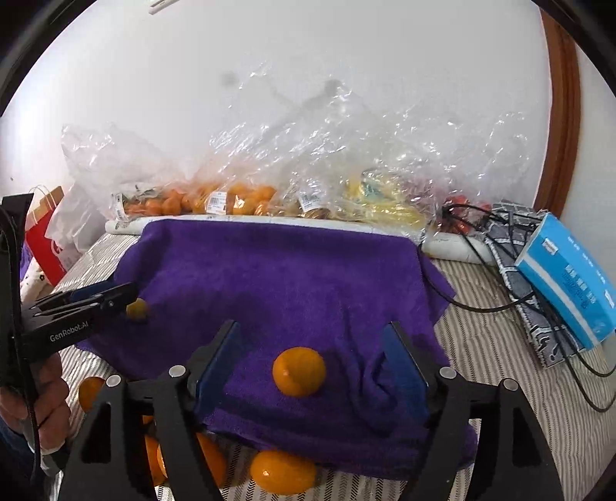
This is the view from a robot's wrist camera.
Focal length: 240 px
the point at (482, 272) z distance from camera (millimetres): 242
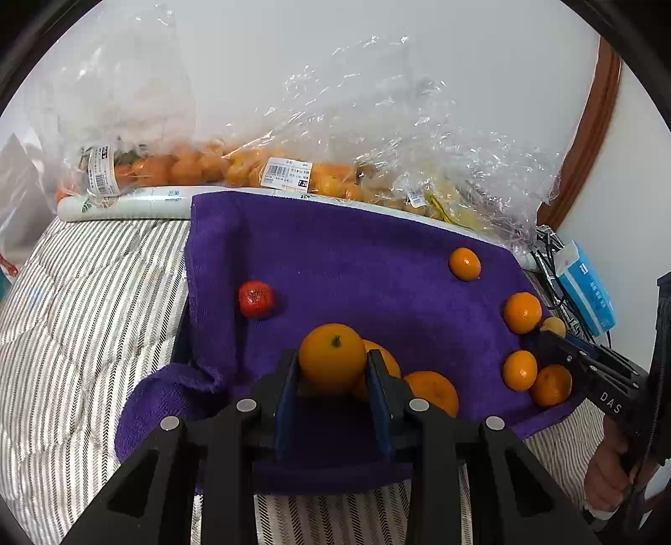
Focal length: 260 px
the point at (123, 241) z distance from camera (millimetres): 181
